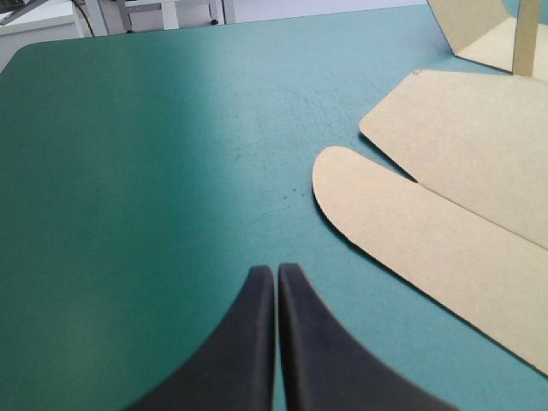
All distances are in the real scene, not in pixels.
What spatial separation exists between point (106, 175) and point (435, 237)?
0.949 ft

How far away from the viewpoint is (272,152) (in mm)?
407

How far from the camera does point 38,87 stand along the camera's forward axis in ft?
1.76

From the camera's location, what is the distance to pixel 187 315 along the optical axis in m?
0.28

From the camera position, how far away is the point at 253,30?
2.127 feet

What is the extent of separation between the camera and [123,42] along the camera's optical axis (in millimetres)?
641

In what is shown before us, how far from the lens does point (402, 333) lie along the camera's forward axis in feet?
0.85

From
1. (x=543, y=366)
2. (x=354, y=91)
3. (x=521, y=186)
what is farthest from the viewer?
(x=354, y=91)

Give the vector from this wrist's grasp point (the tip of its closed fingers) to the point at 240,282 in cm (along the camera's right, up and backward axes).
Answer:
(-2.3, -3.6, -17.4)

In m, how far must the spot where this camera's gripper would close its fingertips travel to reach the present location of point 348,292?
0.18

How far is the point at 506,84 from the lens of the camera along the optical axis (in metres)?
0.48

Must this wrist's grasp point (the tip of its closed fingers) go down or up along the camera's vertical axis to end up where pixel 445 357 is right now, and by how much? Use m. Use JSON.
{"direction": "down", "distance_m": 0.069}

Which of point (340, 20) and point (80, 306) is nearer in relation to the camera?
point (80, 306)

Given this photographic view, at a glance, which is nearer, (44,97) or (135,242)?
(135,242)

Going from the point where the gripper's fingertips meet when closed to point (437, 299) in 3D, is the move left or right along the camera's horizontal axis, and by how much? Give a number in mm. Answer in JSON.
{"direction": "right", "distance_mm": 107}

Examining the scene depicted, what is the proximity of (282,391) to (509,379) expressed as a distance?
0.13 m

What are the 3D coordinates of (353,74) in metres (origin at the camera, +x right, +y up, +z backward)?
(0.102, 0.137, -0.524)

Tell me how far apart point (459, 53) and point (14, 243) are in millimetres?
530

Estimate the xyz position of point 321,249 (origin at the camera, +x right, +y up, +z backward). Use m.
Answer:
(0.038, -0.048, -0.313)

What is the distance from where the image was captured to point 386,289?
28.5 centimetres

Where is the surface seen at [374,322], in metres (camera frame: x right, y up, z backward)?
(0.065, -0.087, -0.267)

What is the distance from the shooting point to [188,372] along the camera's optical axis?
0.07 m

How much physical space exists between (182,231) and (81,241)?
78mm

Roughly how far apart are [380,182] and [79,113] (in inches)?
13.54

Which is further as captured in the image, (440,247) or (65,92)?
(65,92)

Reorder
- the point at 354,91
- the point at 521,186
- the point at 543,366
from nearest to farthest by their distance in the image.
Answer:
1. the point at 543,366
2. the point at 521,186
3. the point at 354,91

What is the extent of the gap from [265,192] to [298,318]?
0.915 feet
